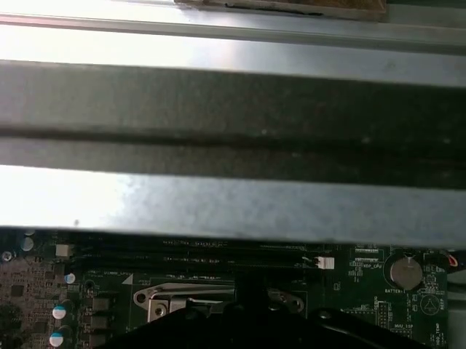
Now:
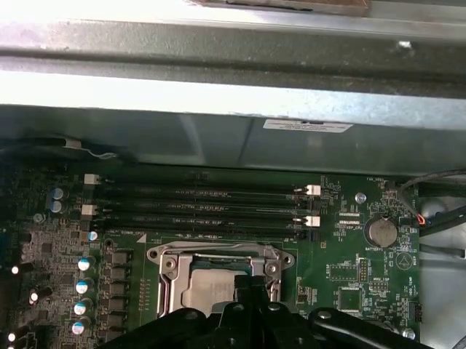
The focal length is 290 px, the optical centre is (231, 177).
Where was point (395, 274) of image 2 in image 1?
[420, 320]
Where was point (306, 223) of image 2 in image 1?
[319, 265]
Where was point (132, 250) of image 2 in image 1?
[116, 293]
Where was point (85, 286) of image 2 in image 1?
[61, 338]
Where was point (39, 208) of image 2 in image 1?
[8, 244]
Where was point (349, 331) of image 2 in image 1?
on the gripper
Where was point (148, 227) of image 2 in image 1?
[135, 267]
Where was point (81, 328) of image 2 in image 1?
out of view
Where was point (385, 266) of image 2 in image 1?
[408, 311]
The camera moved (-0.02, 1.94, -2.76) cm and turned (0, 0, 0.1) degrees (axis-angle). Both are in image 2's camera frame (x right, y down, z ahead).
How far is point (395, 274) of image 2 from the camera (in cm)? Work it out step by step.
In image 1: (420, 320)
Lens distortion: small
With the camera's turn undone = (420, 320) rotated by (0, 0, -0.1) degrees = (420, 320)
Disparity in y = 320 - 274 = 46 px
Pixels from centre = 320 - 177 = 143 px
Depth = (focal length * move down - pixels from centre * move ahead) / disparity = (290 * 1.94 - 143 * (-2.76)) / 46 = (562.6 - (-394.68)) / 46 = 957.28 / 46 = 20.8 cm
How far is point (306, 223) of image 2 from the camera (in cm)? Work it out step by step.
In image 1: (319, 265)
Lens distortion: small
With the camera's turn undone = (319, 265) rotated by (0, 0, -0.1) degrees = (319, 265)
Disparity in y = 265 - 223 = 42 px
Pixels from centre = 265 - 177 = 88 px
Depth = (focal length * move down - pixels from centre * move ahead) / disparity = (290 * 1.94 - 88 * (-2.76)) / 42 = (562.6 - (-242.88)) / 42 = 805.48 / 42 = 19.2 cm
